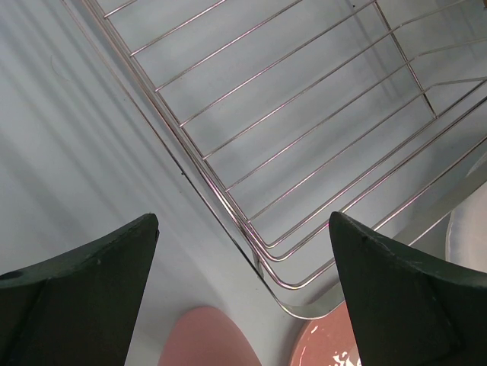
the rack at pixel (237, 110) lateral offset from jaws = 3 millimeters to the left
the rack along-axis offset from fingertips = 124 millimeters
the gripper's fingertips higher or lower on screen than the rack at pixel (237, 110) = lower
